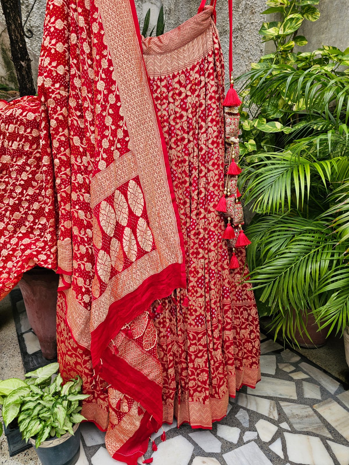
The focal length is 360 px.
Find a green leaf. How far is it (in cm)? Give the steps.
Location: (146, 23)
Endpoints: (144, 36), (149, 8)
Size in pixels = sqrt((149 - 144)^2 + (36 - 8)^2) = 28 px
Real size ≈ 10.5 cm
Distance = focal length * real size / size in pixels = 360 * 10.5 / 28 = 135.0 cm
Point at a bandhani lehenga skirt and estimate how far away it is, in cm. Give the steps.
Location: (197, 182)
Endpoints: (185, 23), (210, 426)
Size in pixels = sqrt((210 - 185)^2 + (426 - 23)^2) = 404 px
Real size ≈ 92.3 cm
Distance = focal length * real size / size in pixels = 360 * 92.3 / 404 = 82.2 cm
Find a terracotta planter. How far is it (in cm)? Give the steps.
Location: (41, 307)
Endpoints: (36, 268), (50, 359)
Size in pixels = sqrt((50 - 36)^2 + (359 - 268)^2) = 92 px
Real size ≈ 26.1 cm
Distance = focal length * real size / size in pixels = 360 * 26.1 / 92 = 102.1 cm
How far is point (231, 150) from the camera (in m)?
0.799
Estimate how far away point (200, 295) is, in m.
0.835
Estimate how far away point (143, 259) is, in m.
0.768
